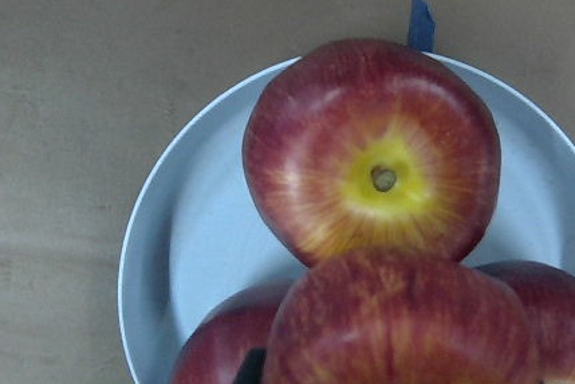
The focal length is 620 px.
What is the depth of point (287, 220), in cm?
17.5
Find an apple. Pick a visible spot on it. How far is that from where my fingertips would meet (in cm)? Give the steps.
Where the fingertips would meet: at (380, 379), depth ≈ 16.0 cm
Apple: at (371, 147), depth ≈ 16.8 cm
Forward = object depth - fingertip depth = 16.8 - 16.0 = 0.8 cm
Right of the fingertips ≈ -0.2 cm
Down from the fingertips ≈ -6.0 cm
Straight-line distance = √(forward² + right² + down²) = √(0.8² + (-0.2)² + (-6.0)²) = 6.1 cm
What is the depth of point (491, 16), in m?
0.23
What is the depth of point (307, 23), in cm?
23.5
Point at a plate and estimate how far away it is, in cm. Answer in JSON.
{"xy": [199, 243], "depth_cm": 23.9}
